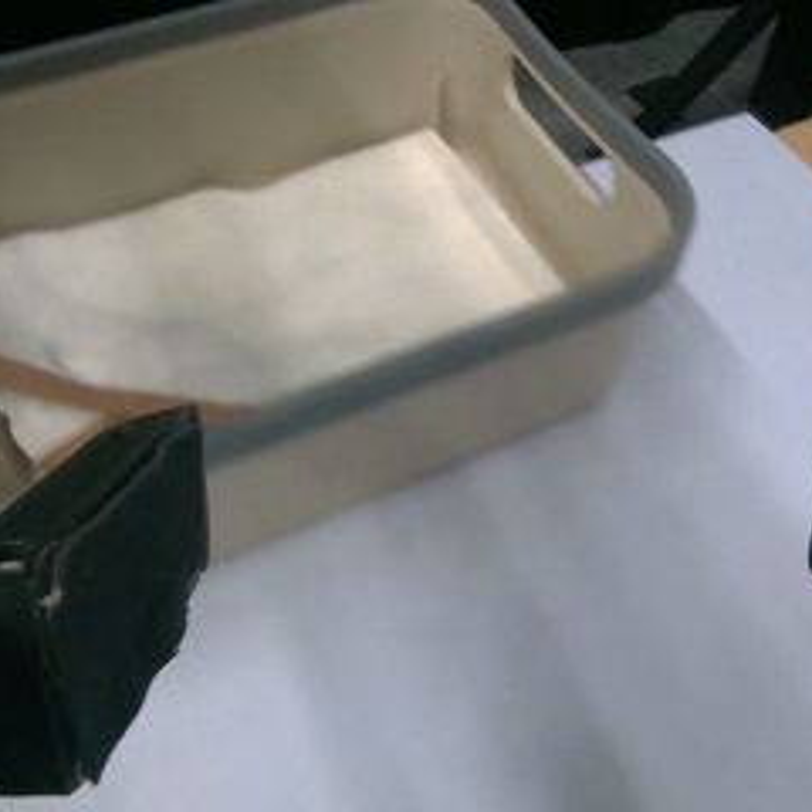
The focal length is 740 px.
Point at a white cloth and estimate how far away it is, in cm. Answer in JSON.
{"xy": [228, 296], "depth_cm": 30.5}
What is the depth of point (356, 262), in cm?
31.4
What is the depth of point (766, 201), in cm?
35.3
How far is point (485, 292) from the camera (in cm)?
30.1
